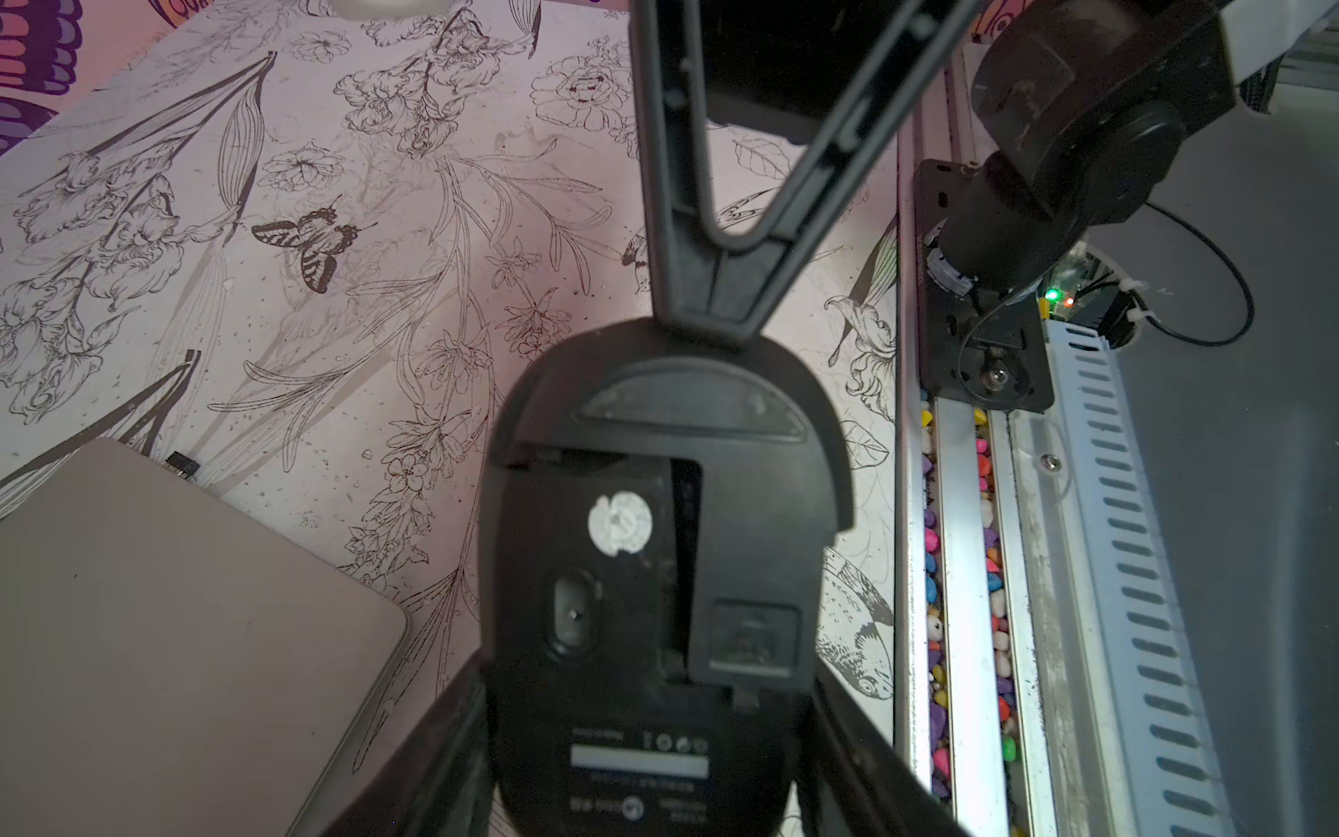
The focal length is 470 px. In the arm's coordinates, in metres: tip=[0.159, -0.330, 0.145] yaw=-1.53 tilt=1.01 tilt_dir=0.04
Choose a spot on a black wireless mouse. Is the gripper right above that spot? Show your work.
Black wireless mouse: at (653, 552)
Where the gripper would land: (648, 676)
Gap right in the image ≈ 0.002 m
Gap up in the image ≈ 0.014 m
Image right, in the arm's axes = (cos(yaw), sin(yaw)) = (cos(-1.53), sin(-1.53)) = (0.041, -0.999)
Image up, in the arm's axes = (-sin(yaw), cos(yaw)) = (0.999, 0.041)
Move = gap right · image right + gap up · image up = 0.002 · (0.041, -0.999) + 0.014 · (0.999, 0.041) = (0.014, -0.001) m
Goal = tip + move = (0.159, -0.330) + (0.014, -0.001) = (0.173, -0.331) m
Distance to move = √(0.014² + (-0.001)²) = 0.014 m
Lined up (within 0.02 m)? 0.014 < 0.02, so yes
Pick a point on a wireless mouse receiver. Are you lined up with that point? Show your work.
Wireless mouse receiver: at (183, 465)
Where the gripper would land: (648, 676)
Gap right in the image ≈ -0.246 m
Gap up in the image ≈ 0.099 m
Image right, in the arm's axes = (cos(yaw), sin(yaw)) = (cos(-1.53), sin(-1.53)) = (0.041, -0.999)
Image up, in the arm's axes = (-sin(yaw), cos(yaw)) = (0.999, 0.041)
Move = gap right · image right + gap up · image up = -0.246 · (0.041, -0.999) + 0.099 · (0.999, 0.041) = (0.089, 0.250) m
Goal = tip + move = (0.159, -0.330) + (0.089, 0.250) = (0.248, -0.080) m
Distance to move = √(0.089² + 0.250²) = 0.265 m
Lined up (within 0.02 m)? 0.265 ≥ 0.02, so no
